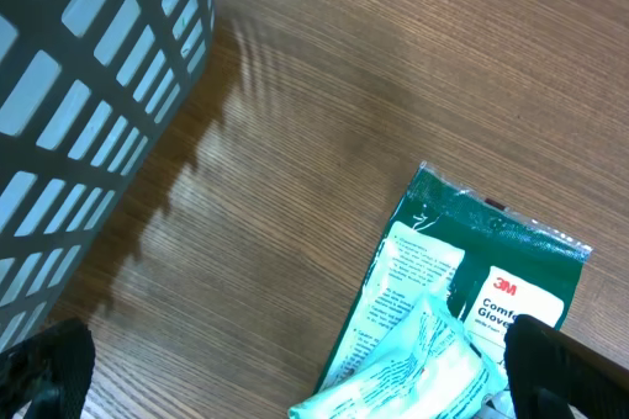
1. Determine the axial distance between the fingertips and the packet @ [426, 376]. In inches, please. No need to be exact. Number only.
3
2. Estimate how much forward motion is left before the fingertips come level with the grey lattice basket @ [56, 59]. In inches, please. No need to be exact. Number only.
2
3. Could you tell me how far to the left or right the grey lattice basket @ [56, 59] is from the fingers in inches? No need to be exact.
3 left
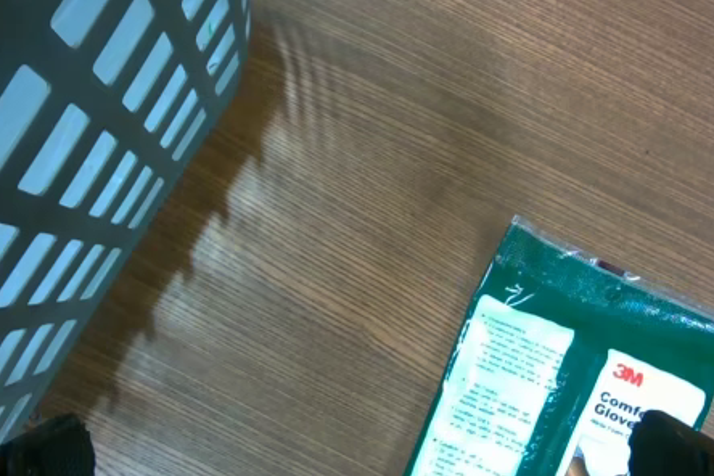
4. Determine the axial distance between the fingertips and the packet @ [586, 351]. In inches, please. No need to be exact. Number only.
6
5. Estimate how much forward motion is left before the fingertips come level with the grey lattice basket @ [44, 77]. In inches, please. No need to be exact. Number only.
2
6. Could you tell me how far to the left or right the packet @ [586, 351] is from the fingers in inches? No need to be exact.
4 right
